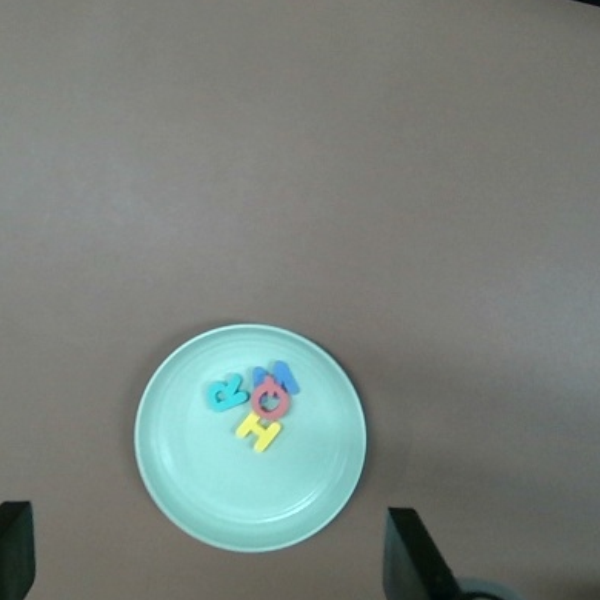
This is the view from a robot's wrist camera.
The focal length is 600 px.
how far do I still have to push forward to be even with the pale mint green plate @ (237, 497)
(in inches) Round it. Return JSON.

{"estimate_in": 14}

